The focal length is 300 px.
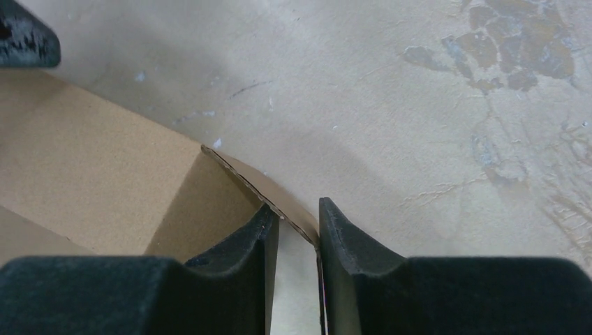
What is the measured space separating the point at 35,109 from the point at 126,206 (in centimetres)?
5.3

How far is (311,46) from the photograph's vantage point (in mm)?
206

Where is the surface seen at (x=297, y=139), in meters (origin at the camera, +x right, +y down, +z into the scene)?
(-0.003, -0.022, 0.208)

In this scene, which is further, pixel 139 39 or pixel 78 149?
pixel 139 39

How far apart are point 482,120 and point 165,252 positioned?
20.8 centimetres

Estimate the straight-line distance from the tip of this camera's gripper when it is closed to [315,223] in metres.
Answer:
0.06

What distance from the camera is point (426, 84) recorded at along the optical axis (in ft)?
0.68

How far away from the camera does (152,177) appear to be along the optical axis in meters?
0.11

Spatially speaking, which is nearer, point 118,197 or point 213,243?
point 118,197

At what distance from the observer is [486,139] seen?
0.675ft

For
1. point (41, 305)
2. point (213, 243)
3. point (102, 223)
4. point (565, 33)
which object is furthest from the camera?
point (565, 33)

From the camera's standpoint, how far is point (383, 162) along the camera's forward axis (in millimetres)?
207

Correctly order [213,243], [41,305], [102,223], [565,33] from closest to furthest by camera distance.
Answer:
[41,305], [102,223], [213,243], [565,33]

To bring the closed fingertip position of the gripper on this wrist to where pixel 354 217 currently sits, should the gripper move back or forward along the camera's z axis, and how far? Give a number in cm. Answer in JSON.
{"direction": "forward", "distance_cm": 5.9}

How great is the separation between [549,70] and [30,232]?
1.231ft

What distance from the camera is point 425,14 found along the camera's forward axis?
0.671 feet

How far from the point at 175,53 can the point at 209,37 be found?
26 millimetres

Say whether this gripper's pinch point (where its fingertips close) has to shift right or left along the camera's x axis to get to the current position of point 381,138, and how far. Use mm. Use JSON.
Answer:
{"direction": "right", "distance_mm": 56}

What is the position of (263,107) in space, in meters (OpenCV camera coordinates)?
(-0.026, -0.044, 0.208)

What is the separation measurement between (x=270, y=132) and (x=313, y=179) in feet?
0.14

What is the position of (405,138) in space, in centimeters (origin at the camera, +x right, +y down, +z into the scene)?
(7.1, -2.3, 20.7)

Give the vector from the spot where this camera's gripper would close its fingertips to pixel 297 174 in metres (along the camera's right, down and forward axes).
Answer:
(-0.002, -0.014, 0.059)

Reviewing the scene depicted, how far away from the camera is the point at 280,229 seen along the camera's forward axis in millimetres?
211

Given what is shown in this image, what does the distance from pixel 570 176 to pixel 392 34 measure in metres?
0.16

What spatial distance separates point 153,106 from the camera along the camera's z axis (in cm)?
20.9

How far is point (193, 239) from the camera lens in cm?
11.9

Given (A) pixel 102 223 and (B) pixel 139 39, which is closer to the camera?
(A) pixel 102 223
